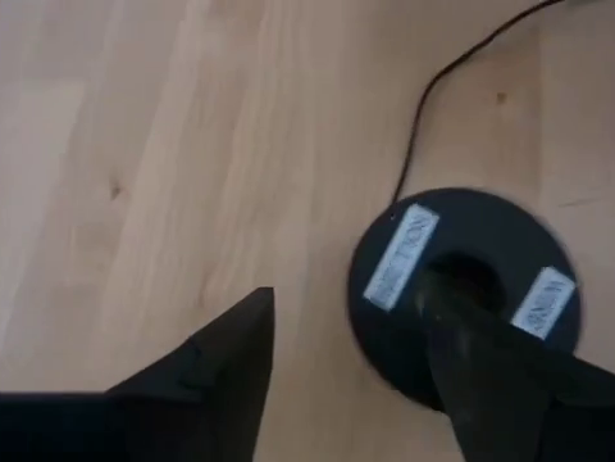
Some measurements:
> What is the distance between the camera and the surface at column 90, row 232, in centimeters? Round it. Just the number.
19
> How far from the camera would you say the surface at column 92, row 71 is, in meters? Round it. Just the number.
0.21
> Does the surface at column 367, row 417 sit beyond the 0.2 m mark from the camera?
No.
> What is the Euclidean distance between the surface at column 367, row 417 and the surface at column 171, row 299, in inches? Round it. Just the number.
3
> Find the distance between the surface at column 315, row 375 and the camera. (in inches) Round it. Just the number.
6
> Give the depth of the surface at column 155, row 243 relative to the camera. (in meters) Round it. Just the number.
0.18
